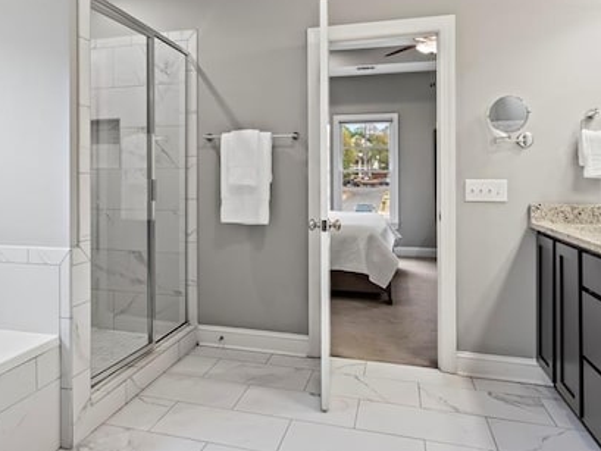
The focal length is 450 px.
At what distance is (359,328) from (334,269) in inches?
36.1

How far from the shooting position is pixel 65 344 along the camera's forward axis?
1837 millimetres

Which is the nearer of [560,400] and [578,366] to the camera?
[578,366]

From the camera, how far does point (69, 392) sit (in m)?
1.86

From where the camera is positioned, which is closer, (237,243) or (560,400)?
(560,400)

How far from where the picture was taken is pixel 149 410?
7.27ft

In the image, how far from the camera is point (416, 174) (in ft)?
22.9

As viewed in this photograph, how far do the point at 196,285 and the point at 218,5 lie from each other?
190cm

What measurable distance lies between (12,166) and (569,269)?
99.1 inches

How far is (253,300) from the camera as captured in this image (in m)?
3.02

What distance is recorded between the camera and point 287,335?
9.79 ft

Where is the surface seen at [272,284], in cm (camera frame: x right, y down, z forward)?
(-19, 38, 300)

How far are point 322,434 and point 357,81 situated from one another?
5805 mm

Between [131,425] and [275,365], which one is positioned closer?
[131,425]

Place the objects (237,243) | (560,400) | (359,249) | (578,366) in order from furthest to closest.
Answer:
(359,249)
(237,243)
(560,400)
(578,366)

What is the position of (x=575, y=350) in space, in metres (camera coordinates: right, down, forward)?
(1.20, 0.54, 2.11)

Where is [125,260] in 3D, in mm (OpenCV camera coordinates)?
(-1121, 221, 2833)

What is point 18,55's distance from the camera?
181 cm

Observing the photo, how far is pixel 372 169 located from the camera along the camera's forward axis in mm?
7277

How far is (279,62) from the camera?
9.32 ft

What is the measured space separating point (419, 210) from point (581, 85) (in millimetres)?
4496

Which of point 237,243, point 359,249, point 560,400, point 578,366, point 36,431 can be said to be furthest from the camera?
point 359,249

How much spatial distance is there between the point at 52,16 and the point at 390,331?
2.95 metres
